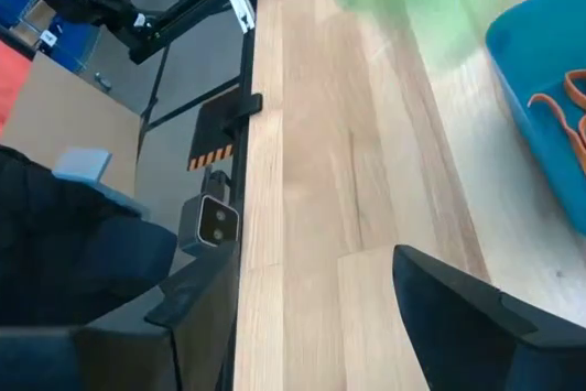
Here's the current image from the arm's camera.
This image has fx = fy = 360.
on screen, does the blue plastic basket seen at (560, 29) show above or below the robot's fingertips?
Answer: above
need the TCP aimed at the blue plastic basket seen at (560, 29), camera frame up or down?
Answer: up
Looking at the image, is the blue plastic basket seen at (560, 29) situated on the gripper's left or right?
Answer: right
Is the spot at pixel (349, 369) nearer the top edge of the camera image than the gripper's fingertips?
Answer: no
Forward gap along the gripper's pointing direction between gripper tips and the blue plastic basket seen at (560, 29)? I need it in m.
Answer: 0.127
